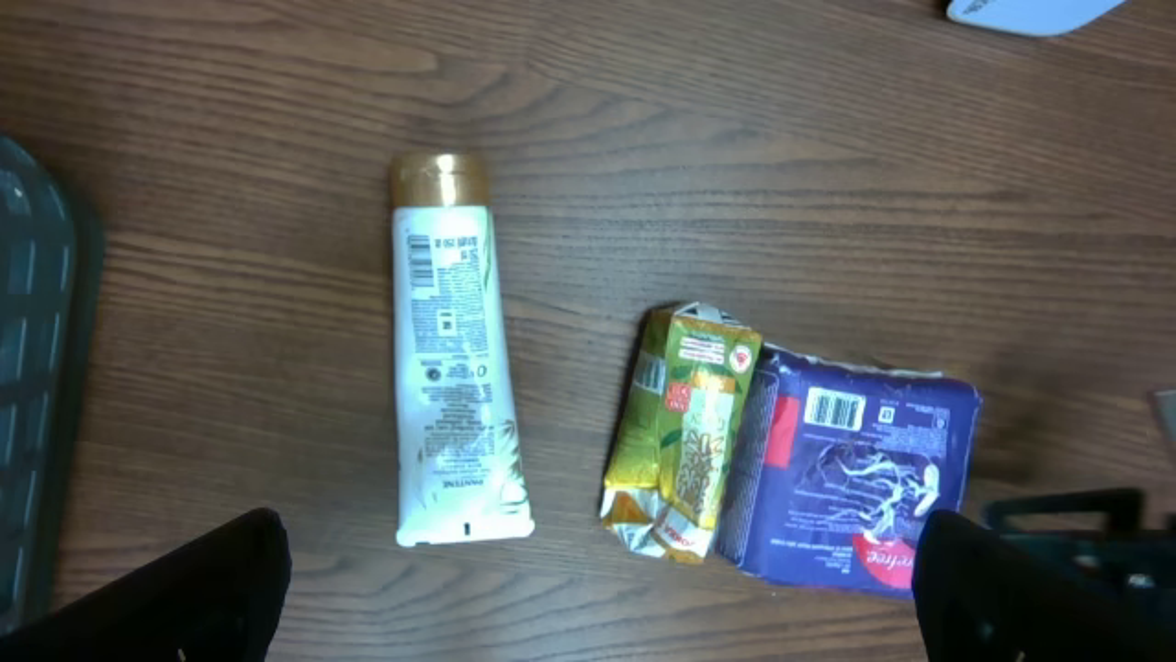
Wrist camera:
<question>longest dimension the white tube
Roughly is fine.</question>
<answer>21 cm</answer>
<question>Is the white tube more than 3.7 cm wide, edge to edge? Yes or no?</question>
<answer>yes</answer>
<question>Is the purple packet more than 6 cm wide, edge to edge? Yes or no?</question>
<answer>yes</answer>
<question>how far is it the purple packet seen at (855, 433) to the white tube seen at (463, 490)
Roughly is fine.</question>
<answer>21 cm</answer>
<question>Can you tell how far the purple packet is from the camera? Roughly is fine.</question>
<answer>32 cm</answer>
